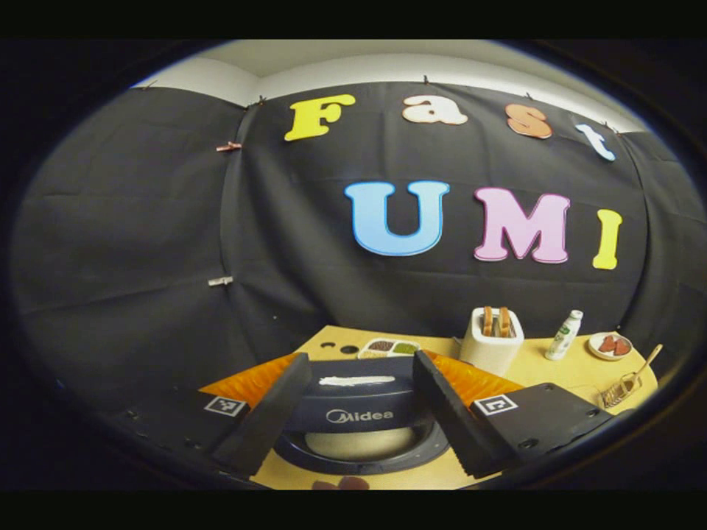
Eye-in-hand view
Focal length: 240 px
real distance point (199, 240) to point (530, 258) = 47.8 inches
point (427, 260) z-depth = 28.6 inches
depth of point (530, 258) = 24.6 inches
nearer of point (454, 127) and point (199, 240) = point (454, 127)
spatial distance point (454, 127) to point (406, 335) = 33.3 inches
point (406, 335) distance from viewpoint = 31.6 inches
